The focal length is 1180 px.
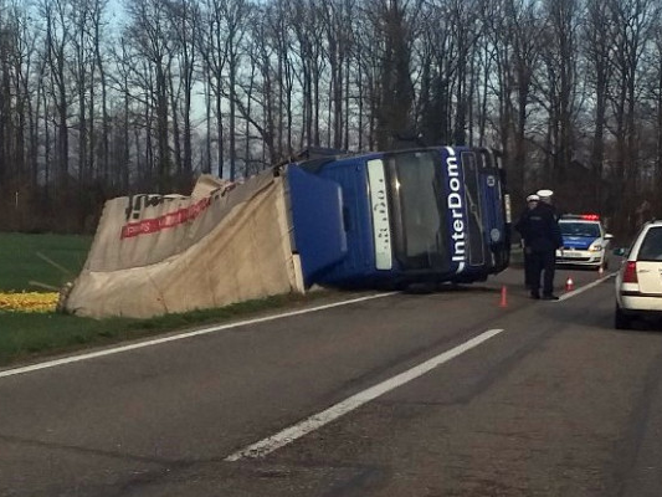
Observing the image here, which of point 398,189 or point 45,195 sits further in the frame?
point 45,195

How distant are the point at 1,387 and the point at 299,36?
66964 mm

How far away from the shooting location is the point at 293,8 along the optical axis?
249ft

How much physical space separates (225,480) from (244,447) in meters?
0.95

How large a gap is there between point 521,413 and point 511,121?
63.5 meters

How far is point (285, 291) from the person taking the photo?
20.9 meters

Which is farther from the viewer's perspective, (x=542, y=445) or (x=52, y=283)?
(x=52, y=283)

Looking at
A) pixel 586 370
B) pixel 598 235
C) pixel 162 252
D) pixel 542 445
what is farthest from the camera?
pixel 598 235

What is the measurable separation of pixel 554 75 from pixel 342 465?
220ft

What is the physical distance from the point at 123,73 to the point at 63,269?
45.0m

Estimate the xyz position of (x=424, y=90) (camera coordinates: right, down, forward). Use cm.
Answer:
(525, -893, 6659)

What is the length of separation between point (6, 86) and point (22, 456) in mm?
73886

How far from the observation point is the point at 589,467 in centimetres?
742

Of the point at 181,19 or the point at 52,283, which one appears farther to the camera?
the point at 181,19

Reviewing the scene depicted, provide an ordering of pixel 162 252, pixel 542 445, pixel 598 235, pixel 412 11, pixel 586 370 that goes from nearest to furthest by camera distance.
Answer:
1. pixel 542 445
2. pixel 586 370
3. pixel 162 252
4. pixel 598 235
5. pixel 412 11

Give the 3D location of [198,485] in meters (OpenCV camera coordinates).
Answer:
(-0.77, 1.37, 6.83)

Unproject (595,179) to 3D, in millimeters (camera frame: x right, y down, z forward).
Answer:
(15909, -4145, 71093)

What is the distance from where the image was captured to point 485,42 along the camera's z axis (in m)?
72.4

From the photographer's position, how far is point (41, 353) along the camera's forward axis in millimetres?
12748

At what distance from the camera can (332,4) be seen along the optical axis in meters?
74.6

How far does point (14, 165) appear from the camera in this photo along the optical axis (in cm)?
7788

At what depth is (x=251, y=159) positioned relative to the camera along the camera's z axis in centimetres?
7372

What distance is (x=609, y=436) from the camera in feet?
27.7
